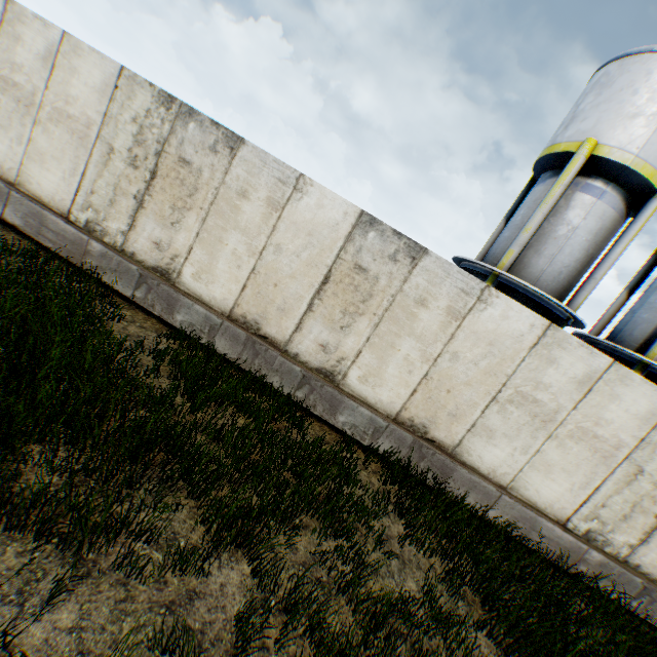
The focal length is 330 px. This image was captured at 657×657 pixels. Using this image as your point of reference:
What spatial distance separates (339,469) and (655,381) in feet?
41.9

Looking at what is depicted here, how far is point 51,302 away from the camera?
4.69 metres

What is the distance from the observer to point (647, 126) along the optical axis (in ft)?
31.5

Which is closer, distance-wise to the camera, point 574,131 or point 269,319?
point 269,319

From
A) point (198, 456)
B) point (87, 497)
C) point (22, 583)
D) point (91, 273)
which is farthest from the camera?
point (91, 273)

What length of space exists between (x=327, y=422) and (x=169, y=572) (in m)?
4.08

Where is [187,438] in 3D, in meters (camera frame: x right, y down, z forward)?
(-1.67, 1.30, 3.88)

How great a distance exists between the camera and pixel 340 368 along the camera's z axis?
20.1 feet

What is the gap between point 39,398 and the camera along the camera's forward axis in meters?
3.23

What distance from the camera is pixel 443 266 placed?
5582 mm

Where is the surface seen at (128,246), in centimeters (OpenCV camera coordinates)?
(-383, -157, 630)

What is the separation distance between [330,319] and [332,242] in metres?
1.37

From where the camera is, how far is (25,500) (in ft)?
8.46

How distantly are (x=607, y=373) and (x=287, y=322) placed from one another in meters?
5.54

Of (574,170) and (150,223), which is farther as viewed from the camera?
(574,170)

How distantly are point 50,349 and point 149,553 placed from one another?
2.87 m

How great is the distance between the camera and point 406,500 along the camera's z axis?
5121mm

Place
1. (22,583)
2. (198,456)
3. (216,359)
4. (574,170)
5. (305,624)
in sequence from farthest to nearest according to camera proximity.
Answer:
(574,170) > (216,359) > (198,456) > (305,624) > (22,583)

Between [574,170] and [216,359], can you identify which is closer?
[216,359]

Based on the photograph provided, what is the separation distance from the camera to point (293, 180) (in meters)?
5.68

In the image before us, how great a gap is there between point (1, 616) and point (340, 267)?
17.2 feet

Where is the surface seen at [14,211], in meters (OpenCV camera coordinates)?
(-6.16, -2.29, 6.46)

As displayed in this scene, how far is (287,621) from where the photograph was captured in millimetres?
2842
